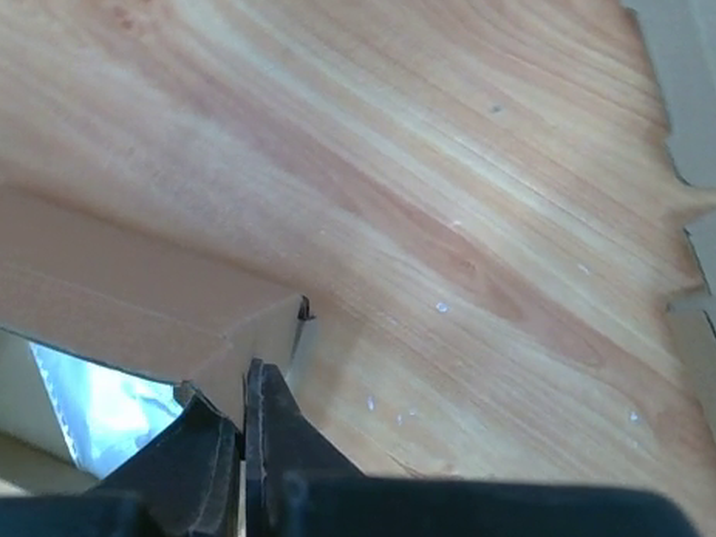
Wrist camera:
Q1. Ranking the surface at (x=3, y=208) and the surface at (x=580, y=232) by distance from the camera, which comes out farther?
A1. The surface at (x=580, y=232).

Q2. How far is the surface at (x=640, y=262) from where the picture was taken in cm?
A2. Around 22.4 centimeters.

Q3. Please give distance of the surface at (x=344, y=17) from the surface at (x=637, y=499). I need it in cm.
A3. Around 20.8 centimeters.

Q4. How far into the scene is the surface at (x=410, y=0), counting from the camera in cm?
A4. Around 22.1 centimeters.

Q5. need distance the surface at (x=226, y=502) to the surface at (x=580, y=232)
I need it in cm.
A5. Around 17.3 centimeters.

